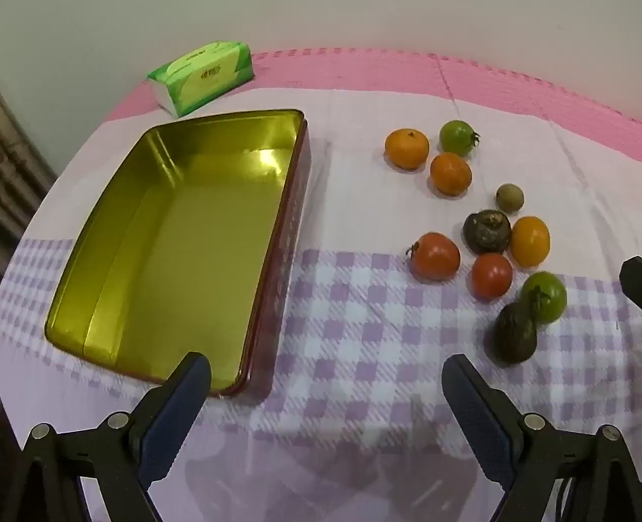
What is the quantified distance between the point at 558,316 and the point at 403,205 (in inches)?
5.98

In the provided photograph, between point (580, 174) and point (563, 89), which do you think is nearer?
point (580, 174)

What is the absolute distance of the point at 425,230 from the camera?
0.23 meters

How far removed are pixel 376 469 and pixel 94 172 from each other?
46.2cm

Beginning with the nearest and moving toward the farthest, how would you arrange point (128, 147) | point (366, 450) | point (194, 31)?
point (366, 450) < point (128, 147) < point (194, 31)

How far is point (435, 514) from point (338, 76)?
0.48 m

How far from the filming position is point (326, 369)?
0.18 m

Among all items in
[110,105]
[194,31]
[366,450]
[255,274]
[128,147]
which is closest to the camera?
[366,450]

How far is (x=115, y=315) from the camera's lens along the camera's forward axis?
0.706ft

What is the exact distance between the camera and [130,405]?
0.18 m

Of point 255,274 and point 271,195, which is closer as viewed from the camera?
point 255,274

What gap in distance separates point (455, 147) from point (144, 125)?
0.42 metres

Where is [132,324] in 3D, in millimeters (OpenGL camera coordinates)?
(-151, -50, -211)

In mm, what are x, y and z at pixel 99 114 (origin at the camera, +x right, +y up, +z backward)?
(-577, 384, -588)

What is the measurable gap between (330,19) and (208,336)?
492 millimetres

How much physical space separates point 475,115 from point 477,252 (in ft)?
0.69

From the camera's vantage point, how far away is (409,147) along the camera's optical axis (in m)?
0.25

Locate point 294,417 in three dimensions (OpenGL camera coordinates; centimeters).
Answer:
(-1.7, -9.4, -17.0)

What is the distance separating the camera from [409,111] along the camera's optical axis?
32.3 centimetres

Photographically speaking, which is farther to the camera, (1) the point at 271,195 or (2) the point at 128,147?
(2) the point at 128,147

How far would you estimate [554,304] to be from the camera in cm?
16.3

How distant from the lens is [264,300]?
0.532 feet

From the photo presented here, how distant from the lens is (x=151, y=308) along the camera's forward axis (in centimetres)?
21.7
